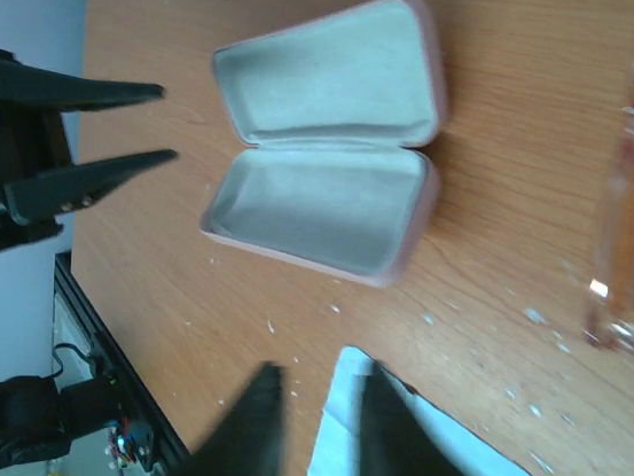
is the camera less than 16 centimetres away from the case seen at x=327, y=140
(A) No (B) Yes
(A)
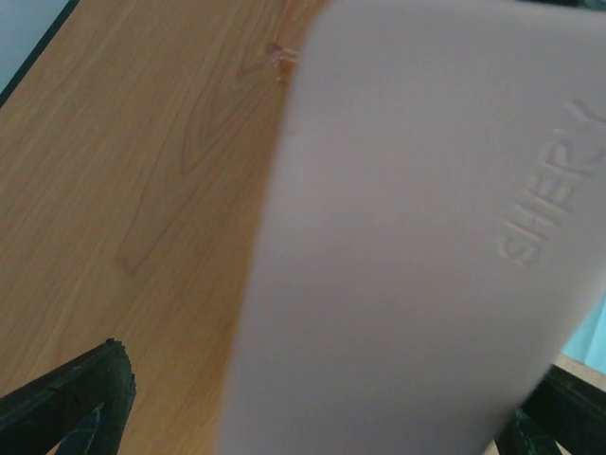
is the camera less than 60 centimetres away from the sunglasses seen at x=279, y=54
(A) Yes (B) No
(A)
